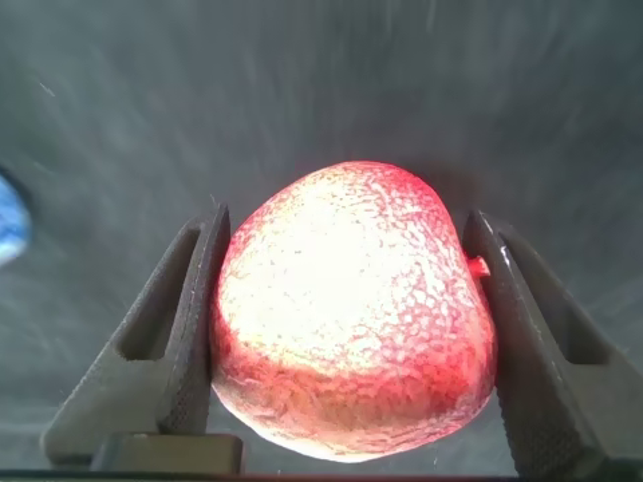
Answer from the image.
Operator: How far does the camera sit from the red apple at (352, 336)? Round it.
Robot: about 3 inches
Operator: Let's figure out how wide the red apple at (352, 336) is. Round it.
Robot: about 2 inches
